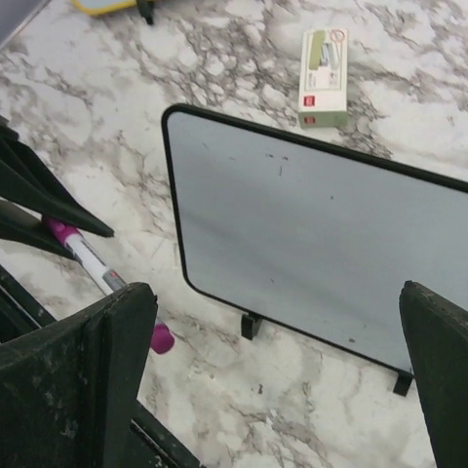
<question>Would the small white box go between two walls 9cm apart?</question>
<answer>Yes</answer>
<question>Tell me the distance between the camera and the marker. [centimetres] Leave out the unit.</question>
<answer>19.6</answer>
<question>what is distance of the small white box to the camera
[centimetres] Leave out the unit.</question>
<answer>48.1</answer>
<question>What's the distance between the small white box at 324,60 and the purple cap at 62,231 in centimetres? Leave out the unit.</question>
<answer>36.0</answer>
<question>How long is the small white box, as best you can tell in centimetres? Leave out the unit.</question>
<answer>11.4</answer>
